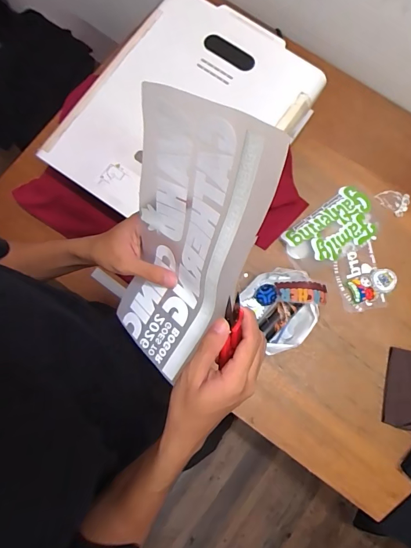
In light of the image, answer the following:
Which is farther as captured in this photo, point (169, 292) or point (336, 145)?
point (336, 145)

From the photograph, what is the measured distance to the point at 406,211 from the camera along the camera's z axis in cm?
88.9

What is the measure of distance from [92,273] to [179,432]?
1.906 feet

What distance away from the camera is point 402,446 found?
0.781 m

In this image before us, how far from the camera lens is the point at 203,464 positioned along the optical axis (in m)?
1.545

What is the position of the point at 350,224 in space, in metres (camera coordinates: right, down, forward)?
(0.359, -0.121, 0.858)

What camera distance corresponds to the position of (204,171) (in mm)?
292

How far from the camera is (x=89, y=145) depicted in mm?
715

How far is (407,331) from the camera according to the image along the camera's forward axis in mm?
831

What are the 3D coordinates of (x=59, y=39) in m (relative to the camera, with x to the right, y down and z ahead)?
(-0.672, -1.081, 1.601)

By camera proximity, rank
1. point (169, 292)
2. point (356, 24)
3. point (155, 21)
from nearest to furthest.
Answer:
1. point (169, 292)
2. point (155, 21)
3. point (356, 24)

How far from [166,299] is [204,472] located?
1.427 m

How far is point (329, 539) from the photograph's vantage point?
1508mm

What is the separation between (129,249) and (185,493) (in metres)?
1.499

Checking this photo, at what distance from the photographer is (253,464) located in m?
1.530

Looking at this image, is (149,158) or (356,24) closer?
(149,158)

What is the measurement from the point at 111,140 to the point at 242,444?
137.1cm

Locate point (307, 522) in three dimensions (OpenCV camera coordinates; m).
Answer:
(0.441, 1.075, 1.507)

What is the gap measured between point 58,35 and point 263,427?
183.8 centimetres

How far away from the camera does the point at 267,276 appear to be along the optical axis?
830 mm

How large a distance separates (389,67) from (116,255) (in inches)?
36.04

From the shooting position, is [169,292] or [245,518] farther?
[245,518]

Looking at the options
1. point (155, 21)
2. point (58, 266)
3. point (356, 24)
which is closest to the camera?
point (58, 266)
